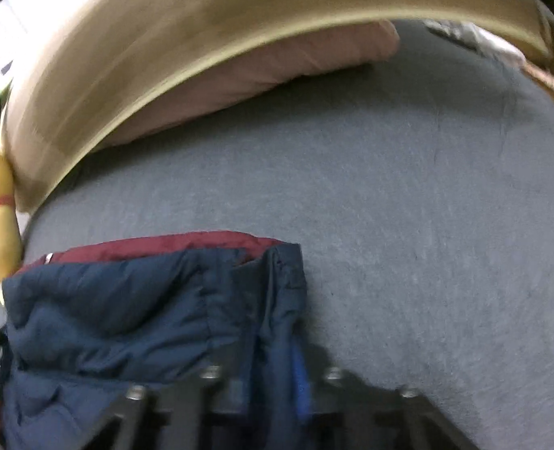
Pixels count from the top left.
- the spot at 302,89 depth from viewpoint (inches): 9.2
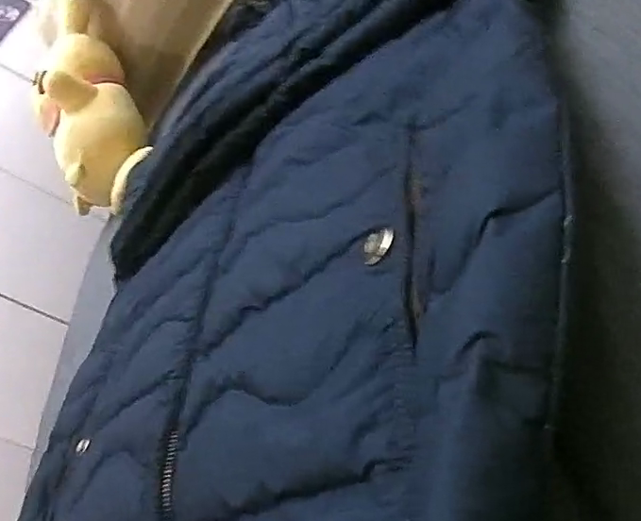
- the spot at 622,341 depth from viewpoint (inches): 5.2
